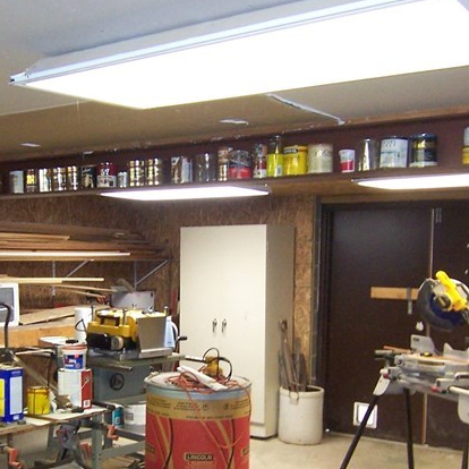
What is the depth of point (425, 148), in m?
3.147
